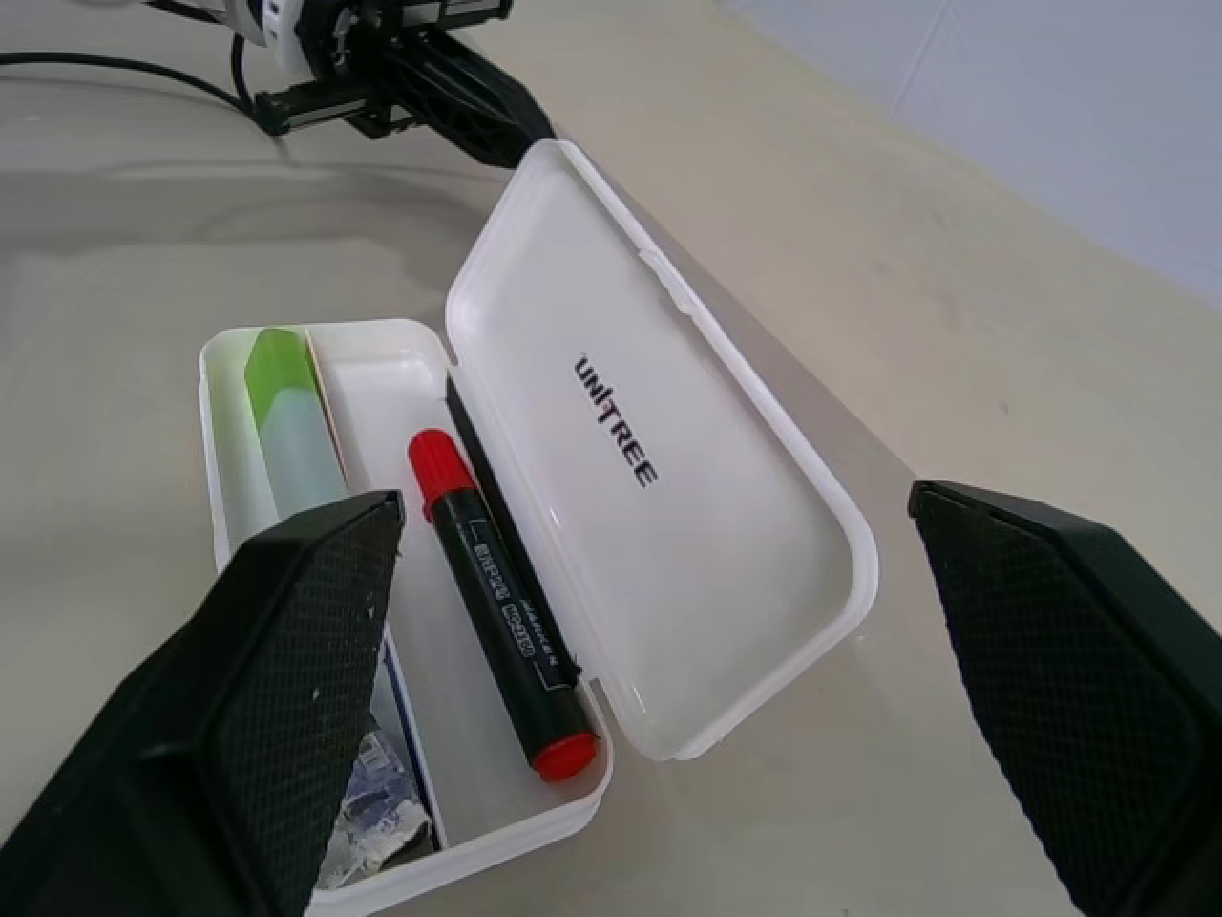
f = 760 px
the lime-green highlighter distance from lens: 0.253 metres.
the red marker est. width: 0.018 metres.
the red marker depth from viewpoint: 0.208 metres.
